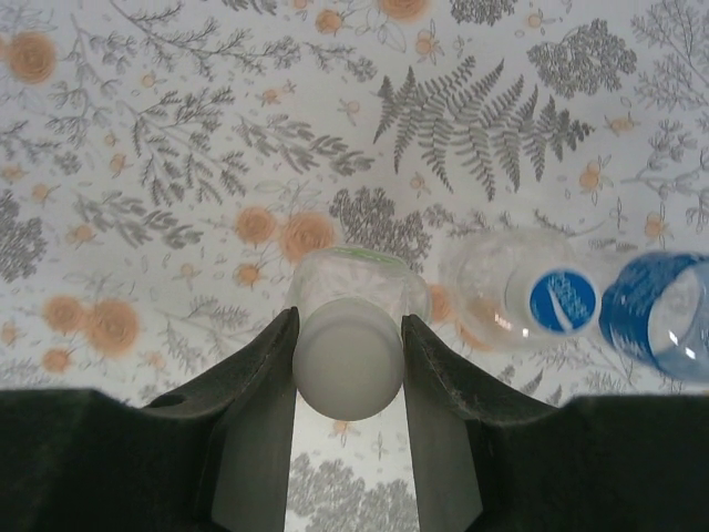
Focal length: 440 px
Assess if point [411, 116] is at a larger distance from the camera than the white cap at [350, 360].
yes
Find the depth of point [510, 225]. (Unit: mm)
approx. 321 mm
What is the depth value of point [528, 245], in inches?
approx. 12.6 in
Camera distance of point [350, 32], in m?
approx. 0.322 m
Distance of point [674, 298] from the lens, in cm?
approx. 20.0 cm
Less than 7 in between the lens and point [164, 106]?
no
